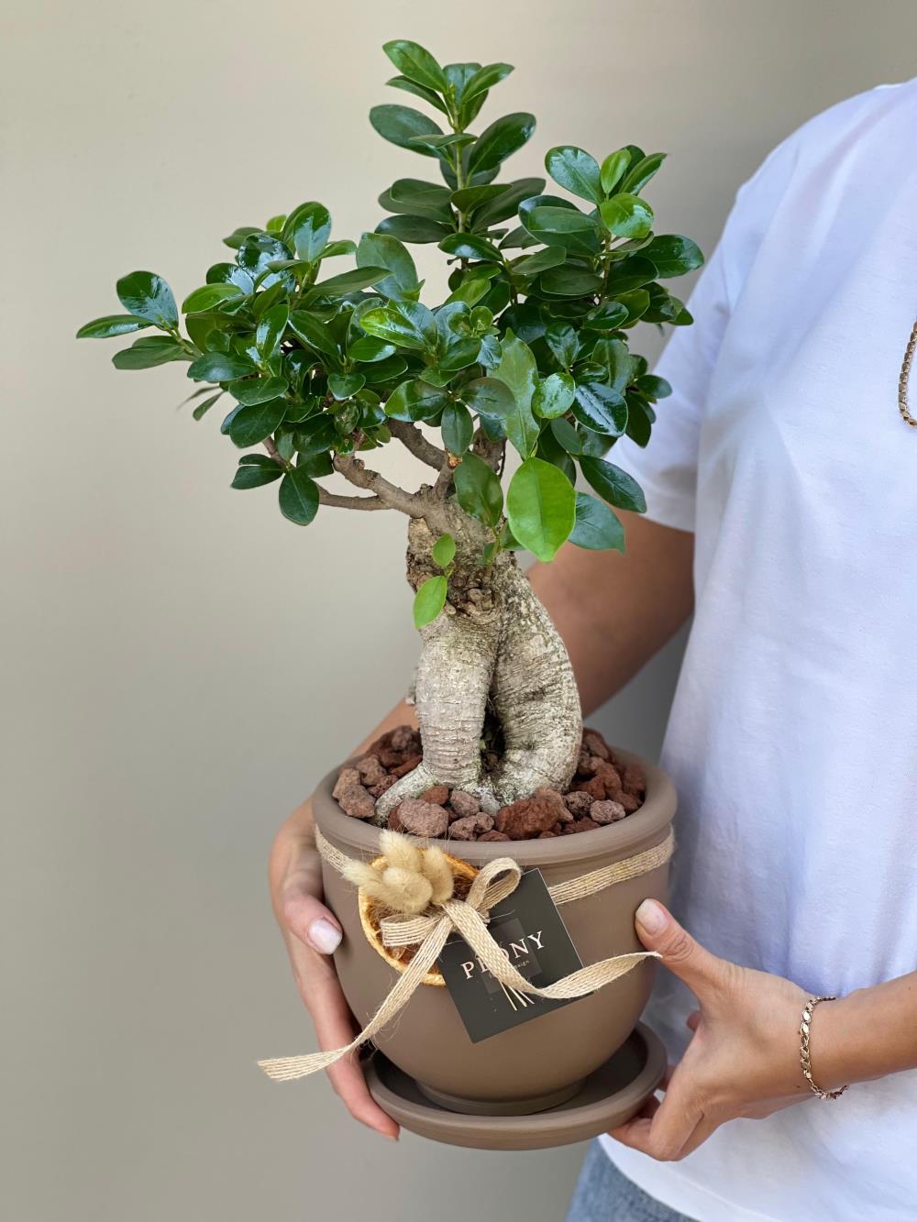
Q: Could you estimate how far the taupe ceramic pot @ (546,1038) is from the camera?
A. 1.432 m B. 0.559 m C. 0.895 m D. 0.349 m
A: C.
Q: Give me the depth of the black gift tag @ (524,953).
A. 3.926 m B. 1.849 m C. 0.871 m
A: C.
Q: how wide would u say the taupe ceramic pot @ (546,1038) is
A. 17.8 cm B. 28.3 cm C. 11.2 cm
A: A.
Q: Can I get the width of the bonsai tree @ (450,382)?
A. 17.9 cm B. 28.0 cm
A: B.
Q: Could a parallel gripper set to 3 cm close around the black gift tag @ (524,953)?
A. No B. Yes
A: A.
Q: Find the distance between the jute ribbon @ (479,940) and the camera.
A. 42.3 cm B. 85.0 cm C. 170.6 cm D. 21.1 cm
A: B.
